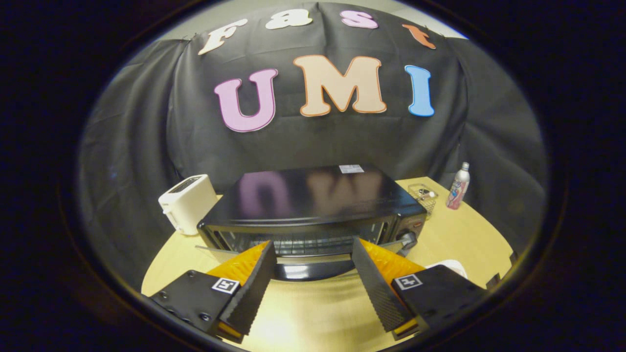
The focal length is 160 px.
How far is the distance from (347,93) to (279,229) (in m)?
0.595

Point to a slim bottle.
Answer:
(458, 187)

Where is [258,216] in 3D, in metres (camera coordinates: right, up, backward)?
(-0.075, -0.051, -0.196)

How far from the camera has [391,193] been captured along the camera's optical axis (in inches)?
8.83

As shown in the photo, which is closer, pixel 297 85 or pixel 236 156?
pixel 297 85

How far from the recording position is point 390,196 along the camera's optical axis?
0.217 meters

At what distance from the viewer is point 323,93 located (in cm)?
51.9

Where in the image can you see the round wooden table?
(313,313)

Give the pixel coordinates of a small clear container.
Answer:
(424, 194)

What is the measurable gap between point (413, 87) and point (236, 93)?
76.1 centimetres

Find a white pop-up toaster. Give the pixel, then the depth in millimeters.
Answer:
(189, 203), 360 millimeters

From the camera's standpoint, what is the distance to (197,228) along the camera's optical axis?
17.1 centimetres

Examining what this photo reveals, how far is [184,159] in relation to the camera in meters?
0.621

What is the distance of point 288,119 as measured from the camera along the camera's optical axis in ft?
1.874

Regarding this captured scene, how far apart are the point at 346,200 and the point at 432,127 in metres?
0.719

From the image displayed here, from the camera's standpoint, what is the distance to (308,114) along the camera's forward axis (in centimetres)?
56.3

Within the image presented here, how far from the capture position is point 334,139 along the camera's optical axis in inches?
24.38

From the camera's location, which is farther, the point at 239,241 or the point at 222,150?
the point at 222,150

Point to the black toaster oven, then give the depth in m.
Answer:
(313, 205), 0.213 m

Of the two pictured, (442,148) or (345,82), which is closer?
(345,82)

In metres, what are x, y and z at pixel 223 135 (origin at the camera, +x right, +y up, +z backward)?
(-0.406, 0.233, -0.586)

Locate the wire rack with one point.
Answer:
[313, 243]

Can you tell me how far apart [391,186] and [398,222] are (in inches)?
3.41
